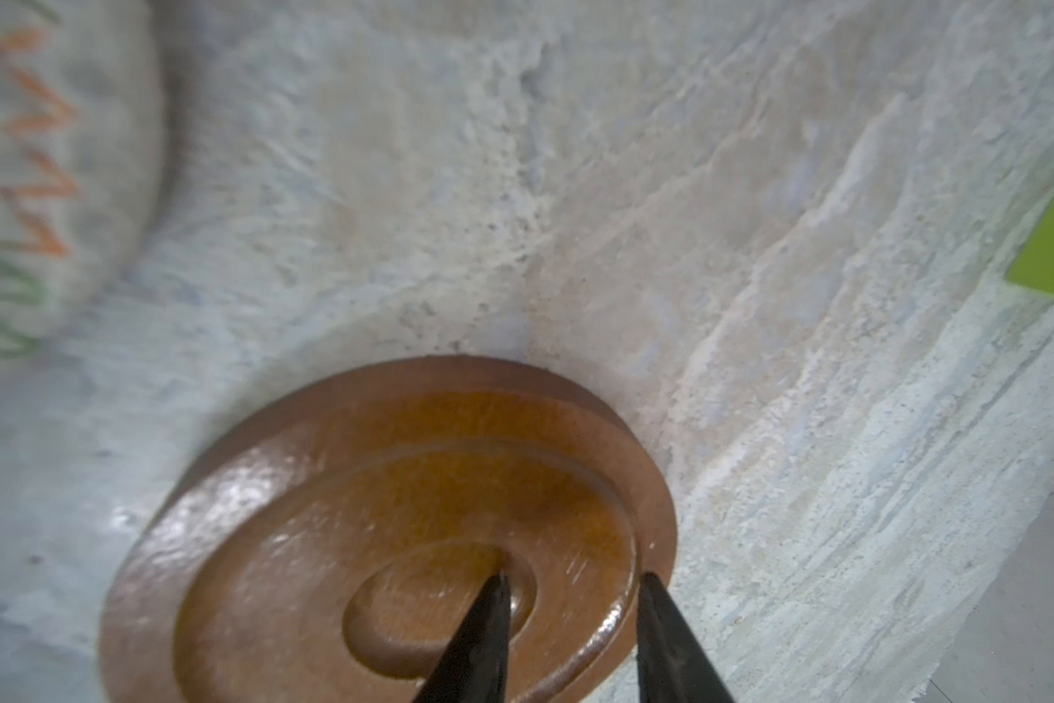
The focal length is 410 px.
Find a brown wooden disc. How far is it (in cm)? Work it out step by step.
Pixel: (429, 472)
Endpoints: (146, 529), (675, 529)
Size in pixels = 675 - 146 = 529 px
Actual size ≈ 10.2 cm
Distance from the camera = focal length × actual size / size in pixels = 410 × 10.2 / 529 = 7.9 cm
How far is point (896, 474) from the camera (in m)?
0.144
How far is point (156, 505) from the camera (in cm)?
6.9
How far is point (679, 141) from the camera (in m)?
0.072
